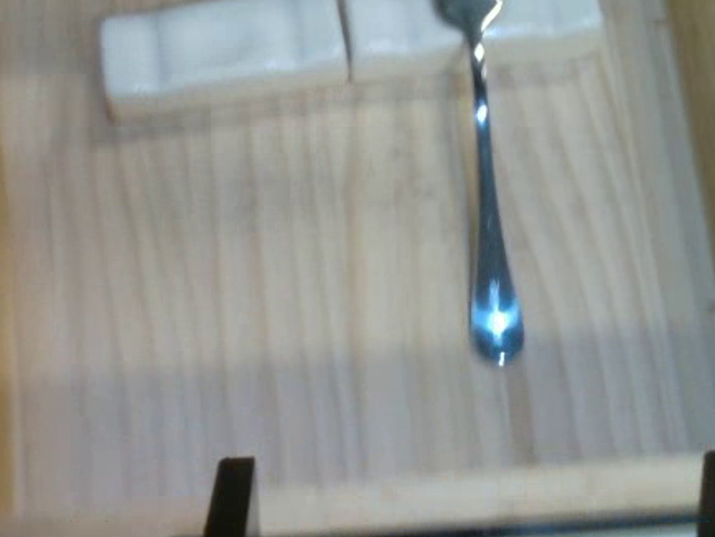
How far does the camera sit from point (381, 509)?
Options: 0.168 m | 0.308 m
0.308 m
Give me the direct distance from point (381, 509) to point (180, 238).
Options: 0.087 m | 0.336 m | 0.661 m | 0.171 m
0.171 m
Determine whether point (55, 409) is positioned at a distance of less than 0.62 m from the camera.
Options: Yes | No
Yes
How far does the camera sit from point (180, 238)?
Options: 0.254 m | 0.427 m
0.427 m
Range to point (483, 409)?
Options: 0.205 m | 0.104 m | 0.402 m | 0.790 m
0.402 m
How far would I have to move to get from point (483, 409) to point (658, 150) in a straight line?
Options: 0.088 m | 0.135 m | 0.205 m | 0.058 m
0.135 m
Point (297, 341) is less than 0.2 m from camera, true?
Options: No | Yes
No
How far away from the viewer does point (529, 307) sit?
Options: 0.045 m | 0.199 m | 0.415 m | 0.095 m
0.415 m
